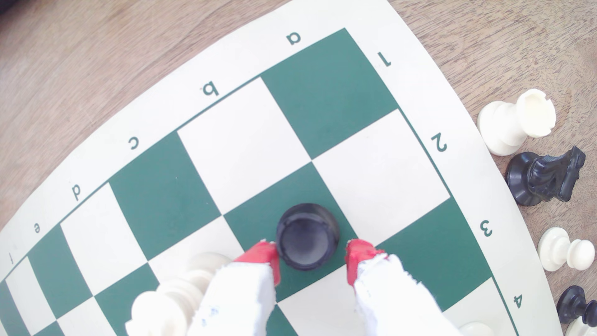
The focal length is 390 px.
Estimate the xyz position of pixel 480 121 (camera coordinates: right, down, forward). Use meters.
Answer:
(0.063, -0.021, 0.133)

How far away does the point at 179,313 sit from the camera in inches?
3.32

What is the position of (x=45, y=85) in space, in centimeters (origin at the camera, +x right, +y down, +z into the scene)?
(-13.7, -4.7, 14.2)

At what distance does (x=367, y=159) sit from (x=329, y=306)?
0.180 feet

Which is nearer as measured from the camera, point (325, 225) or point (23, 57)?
point (325, 225)

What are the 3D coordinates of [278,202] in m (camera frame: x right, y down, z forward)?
(-0.012, 0.009, 0.134)

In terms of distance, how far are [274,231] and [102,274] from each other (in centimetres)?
8.0

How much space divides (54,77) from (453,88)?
185 millimetres

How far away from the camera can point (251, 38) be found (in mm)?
138

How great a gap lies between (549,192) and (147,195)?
14.8 centimetres

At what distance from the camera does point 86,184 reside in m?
0.14

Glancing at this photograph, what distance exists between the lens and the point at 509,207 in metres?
0.13

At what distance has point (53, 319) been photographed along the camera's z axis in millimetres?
134

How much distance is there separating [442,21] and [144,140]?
0.13m

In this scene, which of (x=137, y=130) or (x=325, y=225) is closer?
(x=325, y=225)

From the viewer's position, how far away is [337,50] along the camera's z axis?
13.7 cm

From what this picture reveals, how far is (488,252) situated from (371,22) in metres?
0.10

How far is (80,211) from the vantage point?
0.14m

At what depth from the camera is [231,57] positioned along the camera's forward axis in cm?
13.8

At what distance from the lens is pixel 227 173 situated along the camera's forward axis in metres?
0.14
